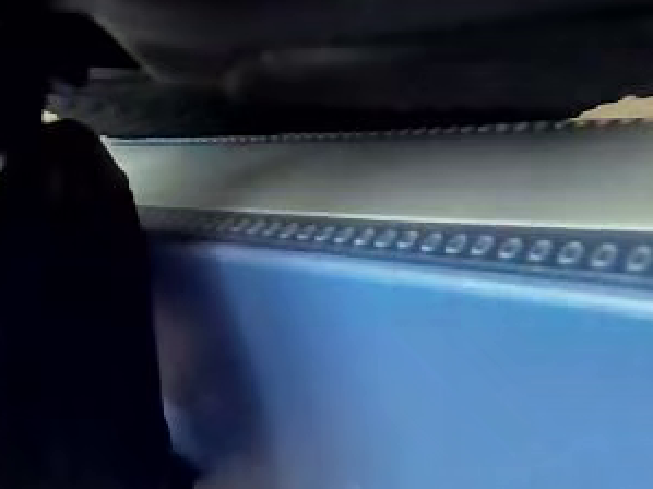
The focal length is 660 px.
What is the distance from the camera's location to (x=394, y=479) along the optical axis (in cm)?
7.7

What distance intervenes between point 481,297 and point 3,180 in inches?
1.63

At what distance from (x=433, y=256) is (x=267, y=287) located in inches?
0.80

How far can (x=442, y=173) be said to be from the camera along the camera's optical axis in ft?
0.238

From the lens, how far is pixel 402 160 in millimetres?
77

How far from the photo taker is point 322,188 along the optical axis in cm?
7.7

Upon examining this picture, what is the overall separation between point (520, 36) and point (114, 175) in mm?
42

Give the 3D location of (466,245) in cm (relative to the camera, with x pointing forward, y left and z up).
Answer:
(6.0, -1.2, 0.0)

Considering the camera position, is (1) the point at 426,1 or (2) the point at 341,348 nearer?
(1) the point at 426,1

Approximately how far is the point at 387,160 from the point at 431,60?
0.021 m

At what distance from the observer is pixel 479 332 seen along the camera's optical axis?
0.192 ft

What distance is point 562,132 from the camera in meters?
0.072

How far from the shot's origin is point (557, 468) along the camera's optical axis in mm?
61

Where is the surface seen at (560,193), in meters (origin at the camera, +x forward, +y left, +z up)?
(0.063, -0.021, 0.004)

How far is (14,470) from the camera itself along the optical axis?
0.183 feet

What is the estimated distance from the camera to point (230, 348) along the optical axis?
8.3cm

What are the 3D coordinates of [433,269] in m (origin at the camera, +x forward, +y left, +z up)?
(0.059, -0.009, -0.002)

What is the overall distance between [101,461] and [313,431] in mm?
26
